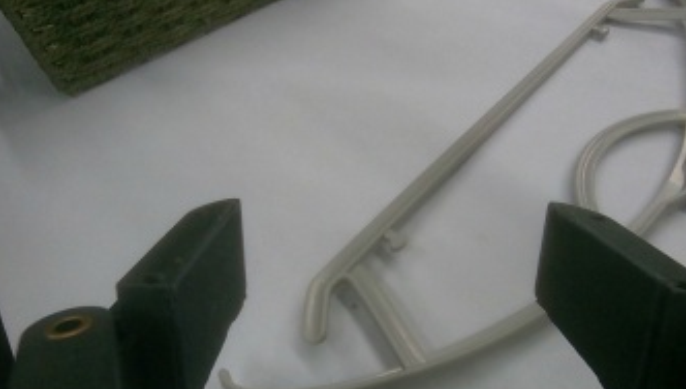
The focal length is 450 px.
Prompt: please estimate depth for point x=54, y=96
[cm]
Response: 31.8 centimetres

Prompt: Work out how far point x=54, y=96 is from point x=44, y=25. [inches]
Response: 2.1 inches

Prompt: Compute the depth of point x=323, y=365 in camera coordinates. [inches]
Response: 7.1 inches

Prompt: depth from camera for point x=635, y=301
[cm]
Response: 7.3 centimetres

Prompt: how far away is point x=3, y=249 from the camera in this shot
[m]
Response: 0.235 metres

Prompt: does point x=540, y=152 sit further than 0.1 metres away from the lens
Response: yep

